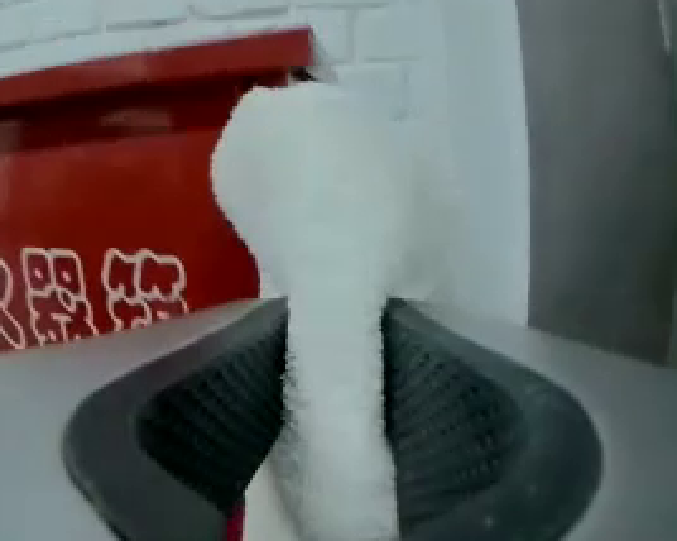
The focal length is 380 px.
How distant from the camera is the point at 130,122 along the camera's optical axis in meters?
0.178

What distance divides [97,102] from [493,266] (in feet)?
1.296

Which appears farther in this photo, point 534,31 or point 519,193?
point 519,193

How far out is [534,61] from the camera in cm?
30.0

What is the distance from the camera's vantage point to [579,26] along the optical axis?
0.214 metres

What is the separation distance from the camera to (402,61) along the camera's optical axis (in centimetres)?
35.0

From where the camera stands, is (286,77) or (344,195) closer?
(344,195)

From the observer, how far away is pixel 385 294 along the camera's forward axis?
108 mm

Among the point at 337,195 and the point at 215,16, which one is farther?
the point at 215,16

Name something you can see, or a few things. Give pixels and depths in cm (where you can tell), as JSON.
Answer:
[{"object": "cloth", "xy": [324, 291], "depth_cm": 10.5}, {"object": "box", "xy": [59, 236]}]

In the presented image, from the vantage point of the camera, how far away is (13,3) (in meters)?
0.345

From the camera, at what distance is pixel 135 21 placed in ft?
1.145

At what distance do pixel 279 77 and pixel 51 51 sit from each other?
1.424ft

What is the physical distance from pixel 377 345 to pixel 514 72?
34.7 centimetres

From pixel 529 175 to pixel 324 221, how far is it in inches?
13.36

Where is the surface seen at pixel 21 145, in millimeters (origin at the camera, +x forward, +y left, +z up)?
(189, 194, 58)

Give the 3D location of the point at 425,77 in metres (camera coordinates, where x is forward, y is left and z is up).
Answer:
(0.354, -0.092, 0.194)

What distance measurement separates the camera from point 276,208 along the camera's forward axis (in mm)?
110
